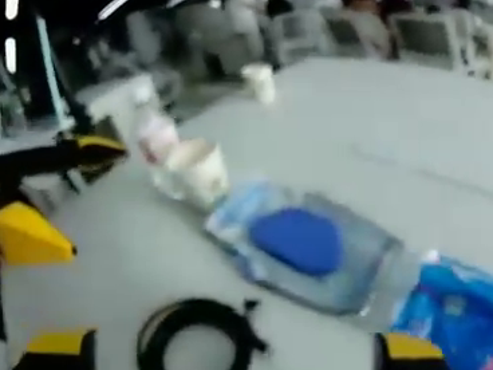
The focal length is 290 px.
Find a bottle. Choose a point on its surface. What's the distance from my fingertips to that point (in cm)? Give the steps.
Where the fingertips would meet: pixel (252, 324), depth ≈ 12.8 cm
Bottle: pixel (156, 133), depth ≈ 36.8 cm
Ahead = object depth - fingertip depth = 36.8 - 12.8 = 24.0 cm
Right of the fingertips ≈ -11.0 cm
Down from the fingertips ≈ -15.7 cm
Distance = √(ahead² + right² + down²) = √(24.0² + (-11.0)² + (-15.7)²) = 30.7 cm
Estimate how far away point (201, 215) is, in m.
0.386
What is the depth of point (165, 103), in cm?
238.6
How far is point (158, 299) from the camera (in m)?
0.292
